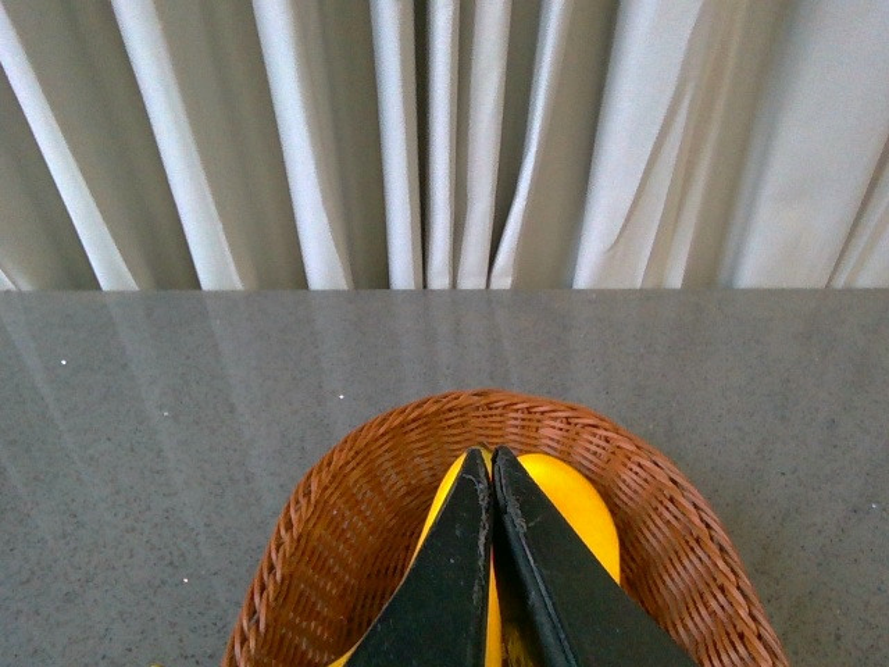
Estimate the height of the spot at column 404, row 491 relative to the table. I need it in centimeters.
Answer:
2.3
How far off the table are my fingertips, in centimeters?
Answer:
23.7
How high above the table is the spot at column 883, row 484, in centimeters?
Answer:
0.0
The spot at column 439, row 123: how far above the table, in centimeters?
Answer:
19.1
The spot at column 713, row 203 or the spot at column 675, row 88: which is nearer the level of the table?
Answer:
spot at column 713, row 203
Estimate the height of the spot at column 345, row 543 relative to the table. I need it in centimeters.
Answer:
3.2
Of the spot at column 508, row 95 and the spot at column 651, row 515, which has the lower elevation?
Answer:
spot at column 651, row 515
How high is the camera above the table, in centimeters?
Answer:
31.2
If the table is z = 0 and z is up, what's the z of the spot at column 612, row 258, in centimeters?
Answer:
4.3
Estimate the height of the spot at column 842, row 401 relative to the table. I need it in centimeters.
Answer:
0.0
